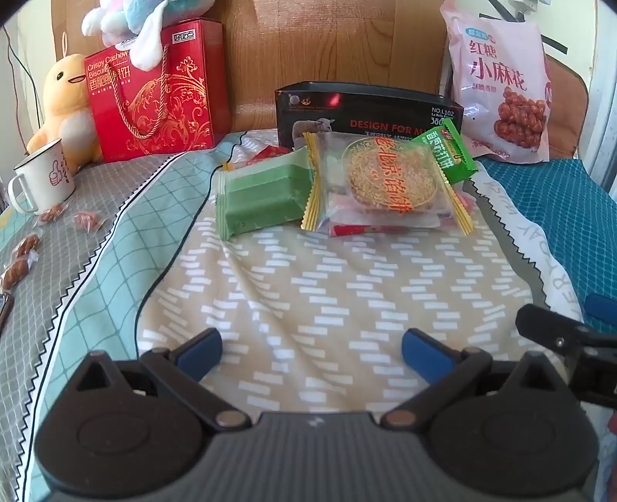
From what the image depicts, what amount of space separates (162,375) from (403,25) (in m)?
0.503

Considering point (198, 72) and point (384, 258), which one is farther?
point (198, 72)

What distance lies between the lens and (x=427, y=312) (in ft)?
0.527

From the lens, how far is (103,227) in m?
0.221

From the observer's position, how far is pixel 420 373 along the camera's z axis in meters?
0.122

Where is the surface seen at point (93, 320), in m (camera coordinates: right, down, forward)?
(-0.149, 0.036, 0.148)

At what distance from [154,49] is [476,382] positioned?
39.9 centimetres

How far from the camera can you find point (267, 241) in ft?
0.673

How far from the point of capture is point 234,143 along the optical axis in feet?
1.216

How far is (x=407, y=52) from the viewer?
1.153 feet

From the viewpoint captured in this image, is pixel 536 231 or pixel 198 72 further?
pixel 198 72

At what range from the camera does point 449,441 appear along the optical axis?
0.046 metres

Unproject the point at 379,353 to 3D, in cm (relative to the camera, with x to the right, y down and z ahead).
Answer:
(3.3, 4.5, 14.3)

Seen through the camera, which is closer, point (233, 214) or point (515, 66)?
point (233, 214)

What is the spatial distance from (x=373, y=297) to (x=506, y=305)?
0.307 ft

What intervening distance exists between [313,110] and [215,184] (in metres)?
0.127

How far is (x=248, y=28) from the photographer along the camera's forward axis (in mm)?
327

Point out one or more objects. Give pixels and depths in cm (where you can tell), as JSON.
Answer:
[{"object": "clear-wrapped round pastry", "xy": [385, 181]}, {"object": "white mug", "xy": [42, 181]}, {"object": "black box", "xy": [366, 111], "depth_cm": 26.7}, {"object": "red gift box", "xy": [154, 88], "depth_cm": 29.7}, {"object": "green wrapped cake", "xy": [262, 197], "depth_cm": 19.8}, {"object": "green cracker packet", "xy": [447, 154], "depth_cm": 21.0}]
